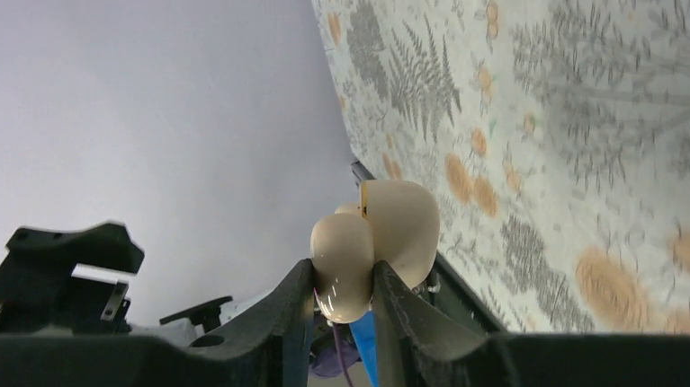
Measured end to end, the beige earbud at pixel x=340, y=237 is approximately 39 millimeters.
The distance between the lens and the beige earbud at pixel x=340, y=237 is 128 millimeters.
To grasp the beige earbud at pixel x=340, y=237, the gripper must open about 19 millimeters.
